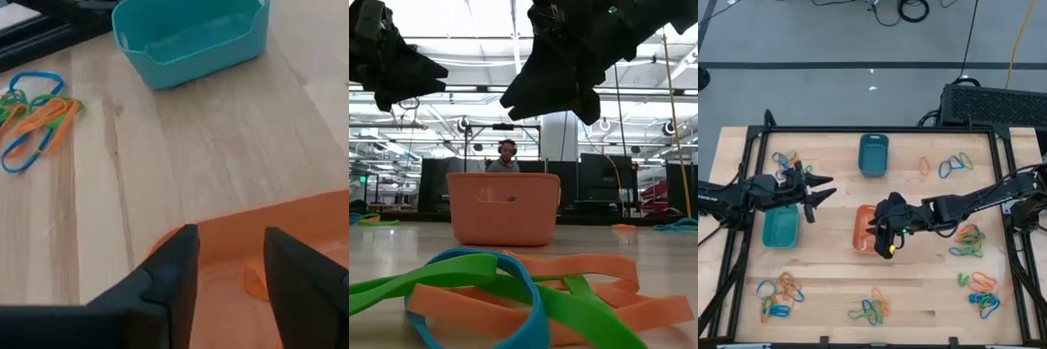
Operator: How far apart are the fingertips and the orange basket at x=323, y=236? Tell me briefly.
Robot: The gap is 13.2 centimetres.
